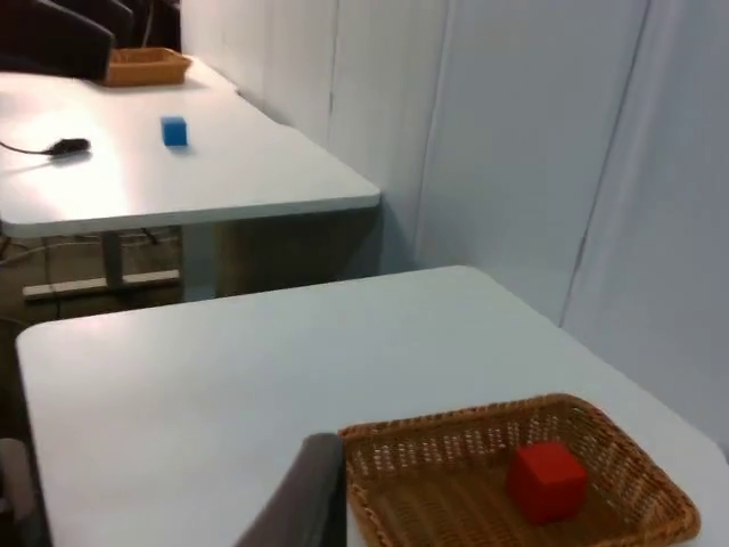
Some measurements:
depth of the spot at (277, 47)
No need to be exact. 1.72 m
depth of the spot at (111, 203)
No need to be exact. 1.17 m
Measure the straight-line distance from the spot at (564, 343) to the spot at (190, 70). No need to be exact. 1.60 m
Determine whether the spot at (564, 343) is located at a distance greater than 0.6 m from the camera. yes
The spot at (448, 86) vs the spot at (444, 503): is the first one nearer the camera? no
